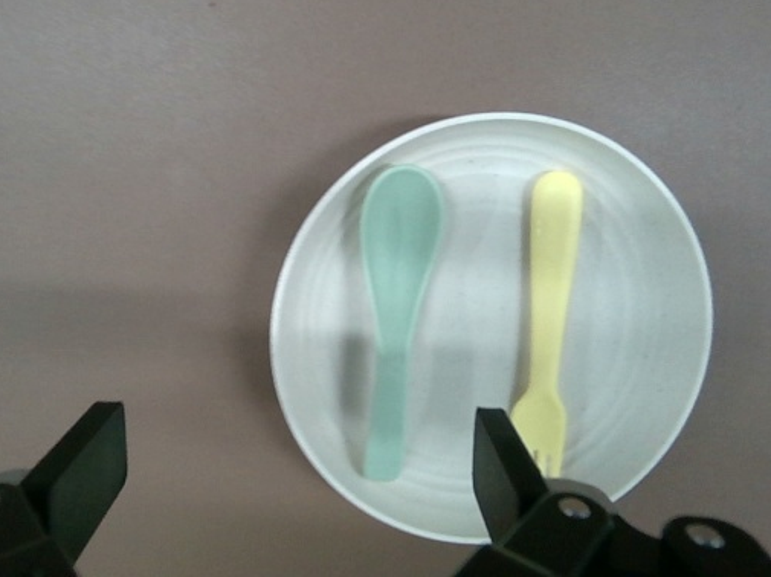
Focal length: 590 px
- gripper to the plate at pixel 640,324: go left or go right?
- Right, judging by the image.
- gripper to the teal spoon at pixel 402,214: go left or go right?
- Right, judging by the image.
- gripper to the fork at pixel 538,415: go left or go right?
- Right, judging by the image.
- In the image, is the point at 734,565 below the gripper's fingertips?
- Yes.
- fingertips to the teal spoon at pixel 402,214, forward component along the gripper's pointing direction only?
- Looks like 10.6 cm.
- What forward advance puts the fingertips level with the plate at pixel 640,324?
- Approximately 12.4 cm.
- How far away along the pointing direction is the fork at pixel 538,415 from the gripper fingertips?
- Looks like 12.0 cm.
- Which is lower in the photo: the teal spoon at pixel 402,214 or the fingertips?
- In the photo, the fingertips appear lower than the teal spoon at pixel 402,214.
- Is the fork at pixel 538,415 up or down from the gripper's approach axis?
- Shift down.
